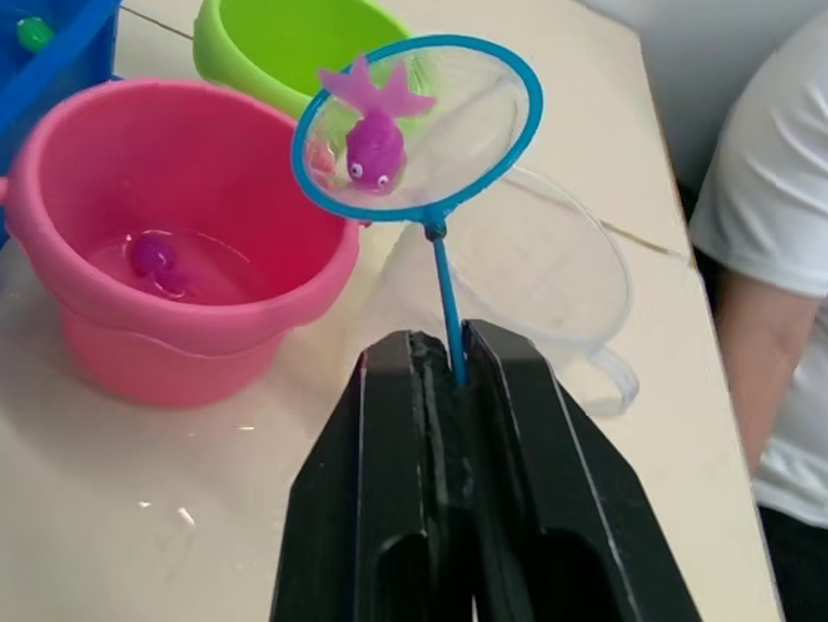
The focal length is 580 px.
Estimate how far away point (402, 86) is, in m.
0.182
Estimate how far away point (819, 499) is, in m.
0.631
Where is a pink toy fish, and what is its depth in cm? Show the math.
Location: (374, 141)
Endpoints: (350, 131), (431, 107)
Span in the image = sqrt((431 - 350)^2 + (131 - 107)^2) = 84 px
Actual span ≈ 2.6 cm
Distance from the camera = focal length * actual span / span in the image = 580 * 2.6 / 84 = 18.0 cm
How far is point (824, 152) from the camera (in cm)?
52.0
